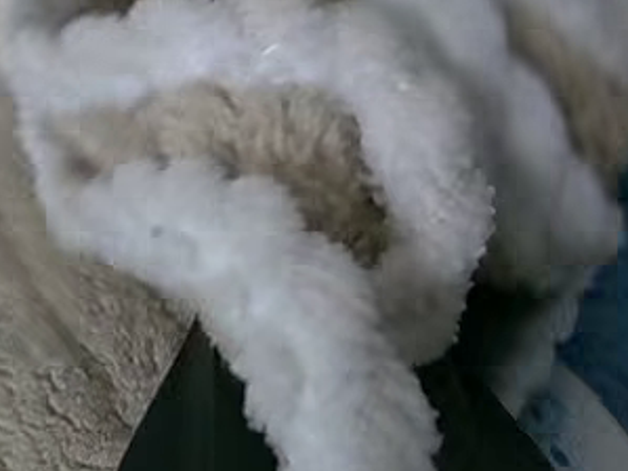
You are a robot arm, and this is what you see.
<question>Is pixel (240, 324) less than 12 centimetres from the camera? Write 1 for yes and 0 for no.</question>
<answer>1</answer>
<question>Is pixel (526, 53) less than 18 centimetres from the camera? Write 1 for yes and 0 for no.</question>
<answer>1</answer>
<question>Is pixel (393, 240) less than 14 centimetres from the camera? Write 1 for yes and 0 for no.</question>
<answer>1</answer>
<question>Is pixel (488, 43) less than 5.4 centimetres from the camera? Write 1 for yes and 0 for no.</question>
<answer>0</answer>
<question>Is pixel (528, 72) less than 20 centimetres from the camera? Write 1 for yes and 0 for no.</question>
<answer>1</answer>
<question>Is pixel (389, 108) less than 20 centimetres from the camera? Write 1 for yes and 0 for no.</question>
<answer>1</answer>
